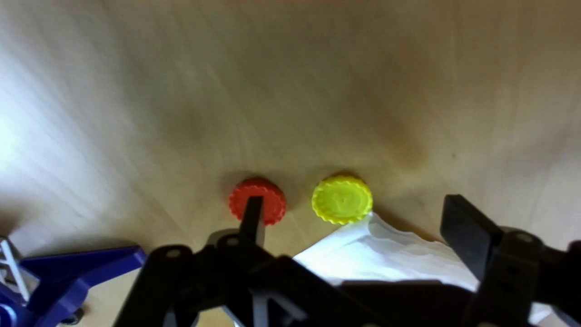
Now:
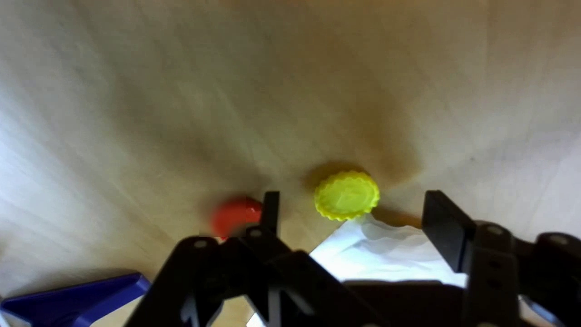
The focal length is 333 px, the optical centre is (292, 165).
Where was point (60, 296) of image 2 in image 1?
[69, 260]
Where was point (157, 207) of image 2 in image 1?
[157, 179]
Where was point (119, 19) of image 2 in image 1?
[130, 1]
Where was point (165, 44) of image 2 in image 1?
[166, 25]
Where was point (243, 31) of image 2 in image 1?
[229, 15]
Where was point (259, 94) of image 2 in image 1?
[245, 75]
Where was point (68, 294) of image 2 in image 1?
[76, 259]
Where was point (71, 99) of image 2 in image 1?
[90, 69]
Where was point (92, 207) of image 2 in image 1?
[102, 174]
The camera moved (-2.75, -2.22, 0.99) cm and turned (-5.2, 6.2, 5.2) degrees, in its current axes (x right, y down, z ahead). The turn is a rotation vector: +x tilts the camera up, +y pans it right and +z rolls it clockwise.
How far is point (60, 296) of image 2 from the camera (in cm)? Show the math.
Match in image 1: (69, 260)
Lens distortion: small
Without the rotation = (69, 260) rotated by (5.2, -6.2, -5.2) degrees = (28, 257)
Shift in y = 257 - 296 = -39 px
Pixels from centre = 257 - 165 = 92 px
Depth = (focal length × move down - pixels from centre × move ahead) / shift = (333 × (-2.22) - 92 × 0.99) / (-39) = (-739.26 - 91.08) / (-39) = -830.34 / (-39) = 21.3 cm
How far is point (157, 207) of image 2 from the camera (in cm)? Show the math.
Match in image 1: (157, 179)
Lens distortion: small
Without the rotation = (157, 179) rotated by (5.2, -6.2, -5.2) degrees = (114, 163)
Shift in y = 163 - 207 = -44 px
Pixels from centre = 163 - 165 = -2 px
Depth = (focal length × move down - pixels from centre × move ahead) / shift = (333 × (-2.22) - (-2) × 0.99) / (-44) = (-739.26 - (-1.98)) / (-44) = -737.28 / (-44) = 16.8 cm
